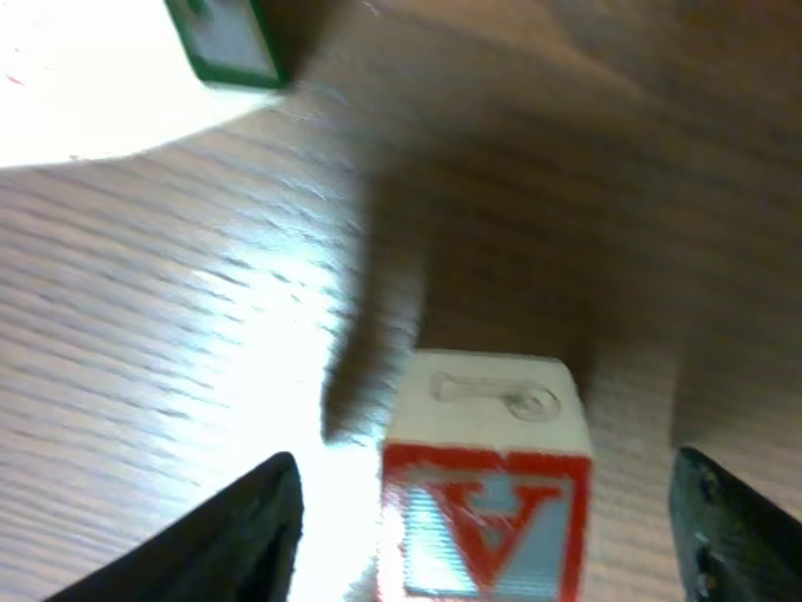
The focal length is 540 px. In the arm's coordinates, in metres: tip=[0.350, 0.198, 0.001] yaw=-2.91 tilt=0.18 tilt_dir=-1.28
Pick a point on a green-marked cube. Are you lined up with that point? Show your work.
Green-marked cube: pixel (221, 40)
Going straight down, the gripper lands at: (475, 497)
Offset right in the picture ≈ -0.032 m
Offset up in the picture ≈ 0.072 m
Picture right, in the arm's axes = (cos(yaw), sin(yaw)) = (cos(-2.91), sin(-2.91)) = (-0.973, -0.230)
Picture up, in the arm's axes = (-sin(yaw), cos(yaw)) = (0.230, -0.973)
Move = offset right × picture right + offset up × picture up = -0.032 × (-0.973, -0.230) + 0.072 × (0.230, -0.973) = (0.048, -0.063) m
Target = tip + move = (0.350, 0.198) + (0.048, -0.063) = (0.398, 0.135) m
Length of the move = √(0.048² + (-0.063)²) = 0.079 m
Lined up (within 0.02 m)? 0.079 ≥ 0.02, so no
